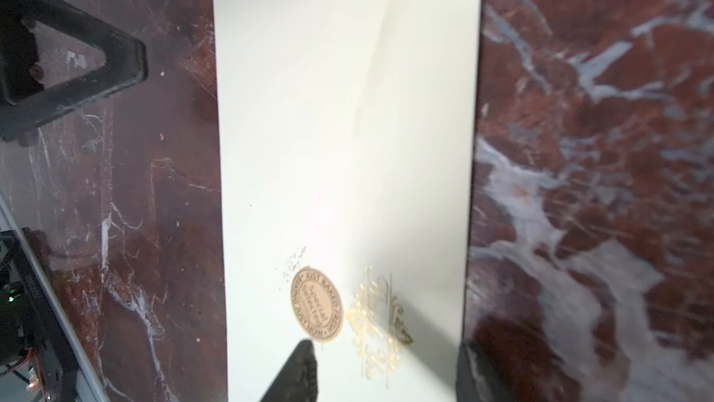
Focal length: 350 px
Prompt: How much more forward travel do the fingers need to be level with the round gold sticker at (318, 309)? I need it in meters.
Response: 0.027 m

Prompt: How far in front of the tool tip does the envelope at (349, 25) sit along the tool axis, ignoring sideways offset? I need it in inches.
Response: 2.0 in

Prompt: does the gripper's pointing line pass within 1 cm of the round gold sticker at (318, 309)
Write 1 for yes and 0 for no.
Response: 0

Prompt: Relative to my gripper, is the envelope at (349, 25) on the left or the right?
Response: Left

